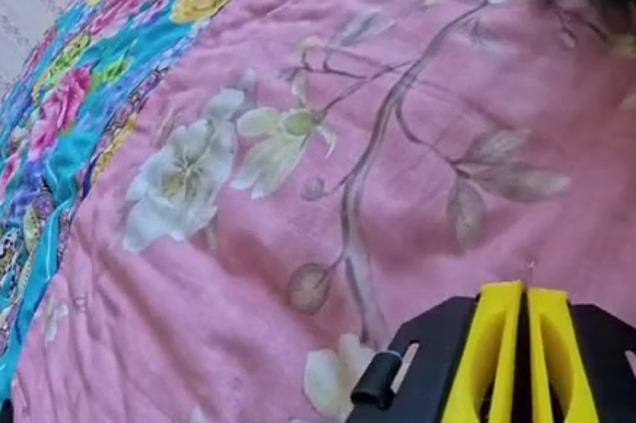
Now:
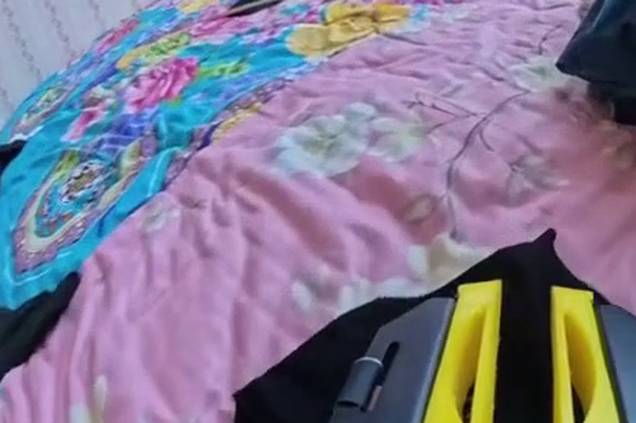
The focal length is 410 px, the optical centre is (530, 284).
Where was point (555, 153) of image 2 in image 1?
[538, 123]
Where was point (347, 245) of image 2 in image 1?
[215, 375]
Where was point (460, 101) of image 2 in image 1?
[369, 47]
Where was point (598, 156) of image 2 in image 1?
[620, 114]
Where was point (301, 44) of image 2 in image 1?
[187, 8]
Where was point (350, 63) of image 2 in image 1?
[235, 19]
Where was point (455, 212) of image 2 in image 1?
[362, 287]
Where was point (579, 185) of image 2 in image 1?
[591, 185]
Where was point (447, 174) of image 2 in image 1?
[341, 211]
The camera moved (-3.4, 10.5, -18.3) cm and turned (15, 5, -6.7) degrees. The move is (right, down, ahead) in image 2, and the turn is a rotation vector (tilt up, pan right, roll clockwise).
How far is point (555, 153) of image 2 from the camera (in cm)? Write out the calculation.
Match in image 1: (538, 123)
Lens distortion: too large to triangulate
Depth by eye ≈ 41.8 cm
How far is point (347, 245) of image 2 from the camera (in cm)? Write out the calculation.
Match in image 1: (215, 375)
Lens distortion: too large to triangulate
Depth by eye ≈ 33.4 cm
